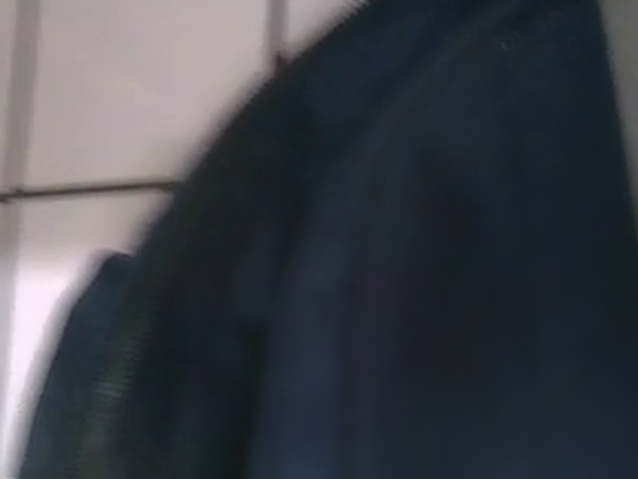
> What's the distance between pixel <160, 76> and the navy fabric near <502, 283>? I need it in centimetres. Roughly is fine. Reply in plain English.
Just about 17 centimeters.
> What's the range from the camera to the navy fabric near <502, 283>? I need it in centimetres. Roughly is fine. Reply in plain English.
I'd estimate 16 centimeters.
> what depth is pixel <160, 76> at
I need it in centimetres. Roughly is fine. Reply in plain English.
I'd estimate 29 centimeters.
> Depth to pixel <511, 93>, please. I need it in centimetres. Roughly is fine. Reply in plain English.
Maybe 16 centimeters.
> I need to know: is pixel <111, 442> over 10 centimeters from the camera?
Yes
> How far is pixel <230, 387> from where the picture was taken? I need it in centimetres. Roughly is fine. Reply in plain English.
The depth is 19 centimeters.
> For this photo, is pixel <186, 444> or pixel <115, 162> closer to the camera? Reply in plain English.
Pretty sure it's pixel <186, 444>.
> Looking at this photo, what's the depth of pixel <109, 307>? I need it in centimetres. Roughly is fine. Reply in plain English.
Its depth is about 21 centimeters.
